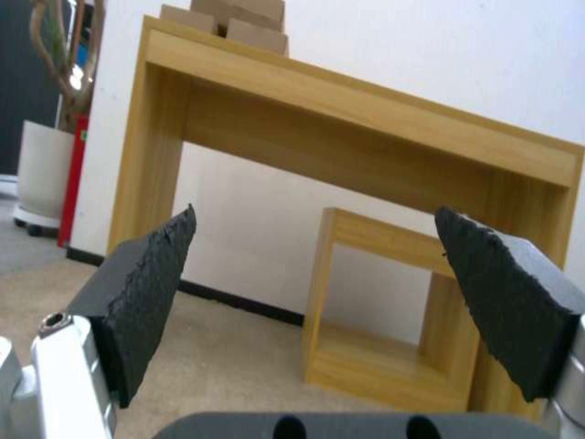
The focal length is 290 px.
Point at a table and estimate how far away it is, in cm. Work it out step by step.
Pixel: (366, 122)
Endpoints: (125, 133), (574, 204)
Span in the image = √((574 − 125)² + (204 − 133)²) = 455 px
Real span ≈ 136.8 cm
Distance = focal length × real span / span in the image = 290 × 136.8 / 455 = 87.2 cm
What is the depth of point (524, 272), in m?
0.085
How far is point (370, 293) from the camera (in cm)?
155.6
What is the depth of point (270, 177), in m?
1.559
